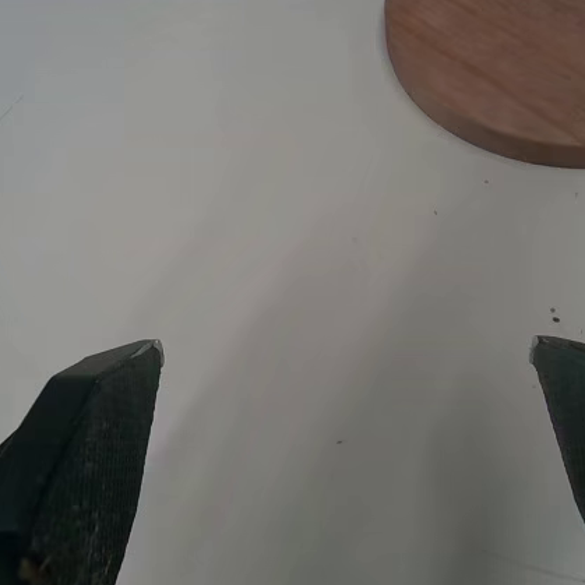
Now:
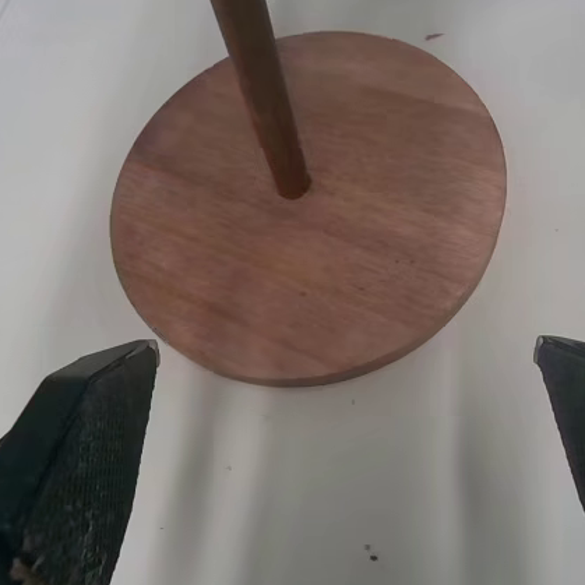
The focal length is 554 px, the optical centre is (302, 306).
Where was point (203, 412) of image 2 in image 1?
[426, 159]
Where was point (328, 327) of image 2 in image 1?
[584, 109]
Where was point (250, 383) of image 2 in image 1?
[482, 145]
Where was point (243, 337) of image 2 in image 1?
[496, 97]
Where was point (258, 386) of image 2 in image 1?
[487, 151]
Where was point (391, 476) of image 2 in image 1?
out of view
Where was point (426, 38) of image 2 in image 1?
out of view
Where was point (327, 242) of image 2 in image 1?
out of view
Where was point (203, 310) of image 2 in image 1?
[461, 67]
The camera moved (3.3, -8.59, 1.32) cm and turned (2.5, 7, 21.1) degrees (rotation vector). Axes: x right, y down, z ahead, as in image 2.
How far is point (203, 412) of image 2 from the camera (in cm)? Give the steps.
Same point in image 1: (426, 159)
Lens distortion: small
With the camera's turn undone = (426, 159) rotated by (-2.5, -7, -21.1) degrees = (302, 164)
Parallax in y = 164 - 412 = -248 px
Pixels from centre = 164 - 306 = -142 px
Depth = (focal length · move down - pixels from centre · move ahead) / parallax = (554 · (-8.59) - (-142) · 1.32) / (-248) = (-4758.86 - (-187.44)) / (-248) = -4571.42 / (-248) = 18.4 cm
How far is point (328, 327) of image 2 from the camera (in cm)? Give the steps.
Same point in image 1: (584, 109)
Lens distortion: small
With the camera's turn undone = (584, 109) rotated by (-2.5, -7, -21.1) degrees = (423, 73)
Parallax in y = 73 - 327 = -254 px
Pixels from centre = 73 - 306 = -233 px
Depth = (focal length · move down - pixels from centre · move ahead) / parallax = (554 · (-8.59) - (-233) · 1.32) / (-254) = (-4758.86 - (-307.56)) / (-254) = -4451.3 / (-254) = 17.5 cm
